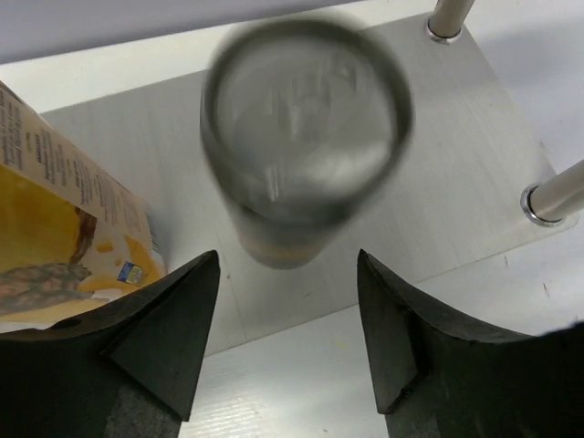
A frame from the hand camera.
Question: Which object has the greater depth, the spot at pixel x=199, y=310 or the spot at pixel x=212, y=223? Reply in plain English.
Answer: The more distant is the spot at pixel x=212, y=223.

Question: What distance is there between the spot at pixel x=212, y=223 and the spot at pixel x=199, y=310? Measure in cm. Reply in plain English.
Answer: Roughly 11.4 cm.

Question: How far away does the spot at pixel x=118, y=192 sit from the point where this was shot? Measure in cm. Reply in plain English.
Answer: The spot at pixel x=118, y=192 sits about 17.8 cm away.

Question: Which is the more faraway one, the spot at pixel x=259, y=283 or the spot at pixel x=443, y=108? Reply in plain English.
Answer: The spot at pixel x=443, y=108 lies farther out.

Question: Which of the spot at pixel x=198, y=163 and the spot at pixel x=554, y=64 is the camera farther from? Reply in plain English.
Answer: The spot at pixel x=554, y=64.

